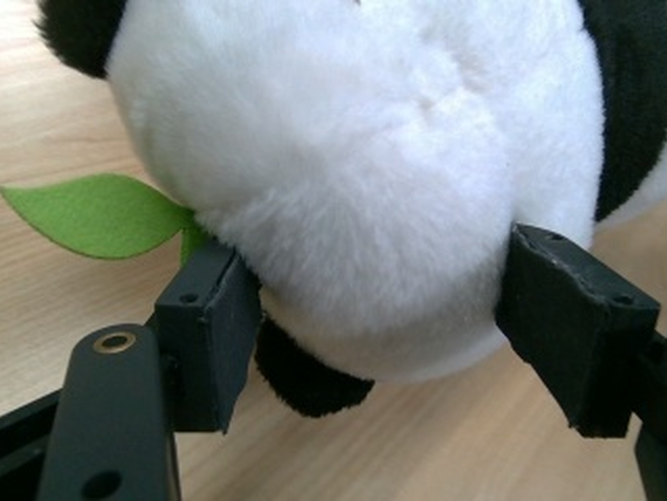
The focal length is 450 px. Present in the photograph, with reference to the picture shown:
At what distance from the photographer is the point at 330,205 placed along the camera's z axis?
8.8 centimetres

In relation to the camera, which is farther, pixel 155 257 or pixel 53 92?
pixel 53 92

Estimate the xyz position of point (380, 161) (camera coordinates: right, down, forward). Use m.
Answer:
(0.009, -0.016, 0.082)

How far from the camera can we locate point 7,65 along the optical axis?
0.628 feet

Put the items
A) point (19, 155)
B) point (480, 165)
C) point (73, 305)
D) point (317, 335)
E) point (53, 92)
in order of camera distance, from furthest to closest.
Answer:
point (53, 92) > point (19, 155) > point (73, 305) > point (317, 335) > point (480, 165)

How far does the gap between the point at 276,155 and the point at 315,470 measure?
10.8cm

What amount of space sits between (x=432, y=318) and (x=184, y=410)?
50mm

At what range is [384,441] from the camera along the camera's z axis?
0.533 ft

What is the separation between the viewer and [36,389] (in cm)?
13.5

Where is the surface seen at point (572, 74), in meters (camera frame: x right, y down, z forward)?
(0.058, -0.043, 0.109)

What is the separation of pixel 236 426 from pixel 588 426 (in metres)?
0.11

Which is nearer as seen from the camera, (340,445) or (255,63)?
(255,63)

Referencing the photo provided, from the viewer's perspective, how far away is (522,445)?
180 millimetres

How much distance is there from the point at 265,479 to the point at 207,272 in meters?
0.09

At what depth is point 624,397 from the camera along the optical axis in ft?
0.23

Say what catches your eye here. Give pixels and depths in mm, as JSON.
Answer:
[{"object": "green felt leaf", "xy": [94, 216], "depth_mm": 164}, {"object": "panda", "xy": [363, 157], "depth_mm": 82}]

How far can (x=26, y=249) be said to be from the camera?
0.15 metres

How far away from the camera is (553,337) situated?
0.259ft
